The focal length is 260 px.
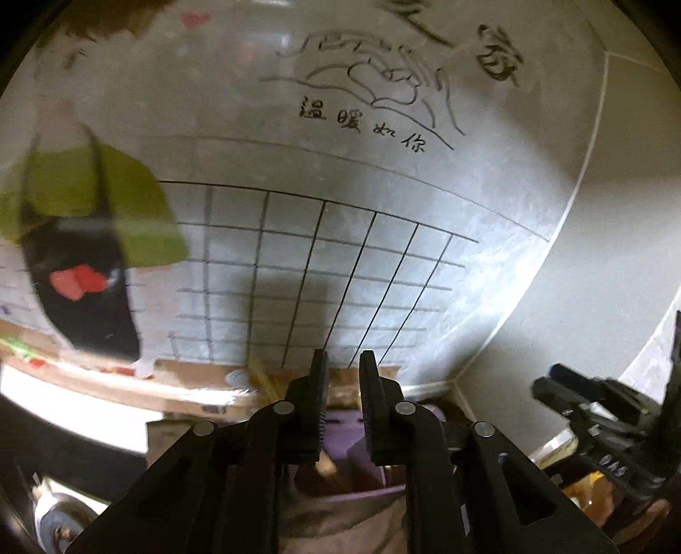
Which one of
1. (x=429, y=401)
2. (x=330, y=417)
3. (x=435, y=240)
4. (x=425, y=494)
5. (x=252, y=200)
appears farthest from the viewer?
(x=429, y=401)

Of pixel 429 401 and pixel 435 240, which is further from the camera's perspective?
pixel 429 401

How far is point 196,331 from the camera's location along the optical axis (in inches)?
8.71

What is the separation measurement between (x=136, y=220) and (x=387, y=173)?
0.19 metres

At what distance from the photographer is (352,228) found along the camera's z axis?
19.7 cm

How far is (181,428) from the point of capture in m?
0.25

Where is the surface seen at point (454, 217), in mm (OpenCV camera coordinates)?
(100, -62, 211)

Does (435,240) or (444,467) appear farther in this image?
(435,240)

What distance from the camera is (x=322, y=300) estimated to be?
0.23 metres

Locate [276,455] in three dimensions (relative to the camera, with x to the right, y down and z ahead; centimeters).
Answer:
(-1.8, 4.7, 6.1)

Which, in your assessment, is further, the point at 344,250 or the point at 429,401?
the point at 429,401

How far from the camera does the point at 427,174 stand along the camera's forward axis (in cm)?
18.1

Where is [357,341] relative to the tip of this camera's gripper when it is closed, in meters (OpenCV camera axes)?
(0.018, 0.023, 0.151)

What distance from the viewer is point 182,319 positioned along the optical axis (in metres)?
0.21

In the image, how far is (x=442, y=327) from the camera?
30.7 cm

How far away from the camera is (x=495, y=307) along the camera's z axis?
1.034 feet

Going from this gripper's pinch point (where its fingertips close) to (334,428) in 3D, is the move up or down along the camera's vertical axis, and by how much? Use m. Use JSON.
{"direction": "down", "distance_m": 0.110}

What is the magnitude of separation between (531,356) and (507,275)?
0.12m

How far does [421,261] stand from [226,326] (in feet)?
0.63

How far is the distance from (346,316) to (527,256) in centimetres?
24.0

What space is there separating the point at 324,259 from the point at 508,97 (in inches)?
8.64

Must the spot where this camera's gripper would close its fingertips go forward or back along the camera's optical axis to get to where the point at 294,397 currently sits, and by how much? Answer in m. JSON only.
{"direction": "back", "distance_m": 0.042}

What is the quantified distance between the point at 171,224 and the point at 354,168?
13.8 centimetres

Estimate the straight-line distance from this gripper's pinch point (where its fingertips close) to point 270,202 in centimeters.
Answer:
11.2

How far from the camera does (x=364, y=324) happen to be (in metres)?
0.27

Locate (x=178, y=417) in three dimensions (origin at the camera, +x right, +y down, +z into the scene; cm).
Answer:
(-20.9, 16.7, 25.8)

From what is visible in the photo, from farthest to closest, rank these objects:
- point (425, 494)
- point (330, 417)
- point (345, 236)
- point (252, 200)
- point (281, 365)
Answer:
point (281, 365), point (330, 417), point (345, 236), point (252, 200), point (425, 494)
